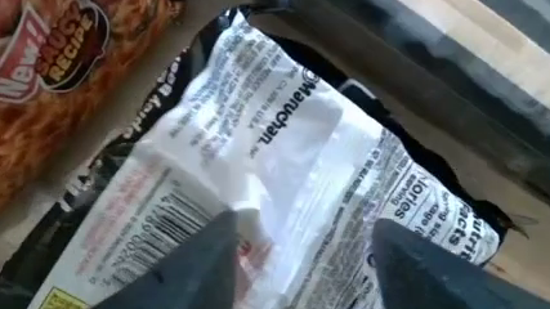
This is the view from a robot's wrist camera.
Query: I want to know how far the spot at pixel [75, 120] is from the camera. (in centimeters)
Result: around 12.6 centimeters
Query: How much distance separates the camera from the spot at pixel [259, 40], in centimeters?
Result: around 9.9 centimeters
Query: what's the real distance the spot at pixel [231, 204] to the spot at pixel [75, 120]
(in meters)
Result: around 0.061 meters
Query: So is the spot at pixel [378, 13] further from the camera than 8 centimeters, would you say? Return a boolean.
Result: true
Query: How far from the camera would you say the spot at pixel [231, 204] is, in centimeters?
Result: around 9.9 centimeters
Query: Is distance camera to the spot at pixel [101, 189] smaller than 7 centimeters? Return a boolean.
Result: false
